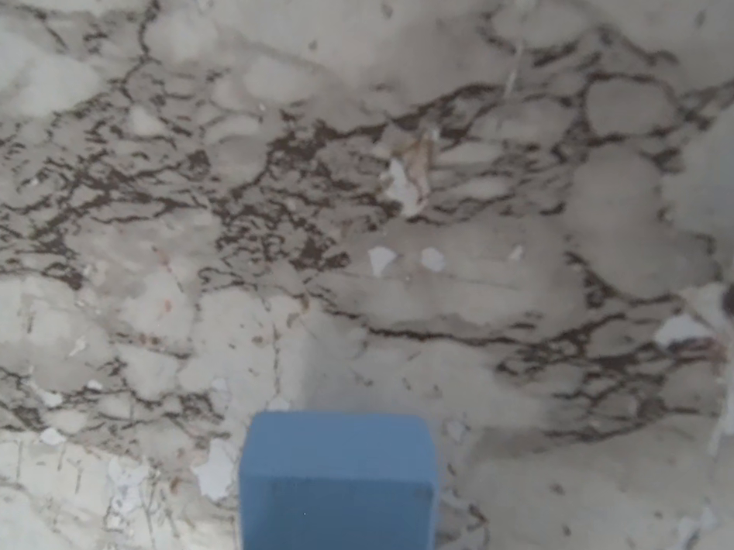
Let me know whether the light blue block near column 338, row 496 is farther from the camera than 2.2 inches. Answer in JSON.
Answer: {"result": true}
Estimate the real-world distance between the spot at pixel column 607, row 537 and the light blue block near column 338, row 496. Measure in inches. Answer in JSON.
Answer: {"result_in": 2.0}
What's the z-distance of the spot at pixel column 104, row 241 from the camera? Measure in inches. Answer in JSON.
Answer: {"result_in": 3.9}
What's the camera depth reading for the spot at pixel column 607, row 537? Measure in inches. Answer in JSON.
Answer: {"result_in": 3.7}
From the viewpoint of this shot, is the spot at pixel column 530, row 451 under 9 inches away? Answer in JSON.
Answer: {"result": true}
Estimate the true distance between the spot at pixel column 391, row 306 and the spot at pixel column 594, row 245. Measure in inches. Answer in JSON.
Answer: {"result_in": 1.3}
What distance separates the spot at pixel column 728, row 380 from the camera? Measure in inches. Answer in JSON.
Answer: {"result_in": 3.4}
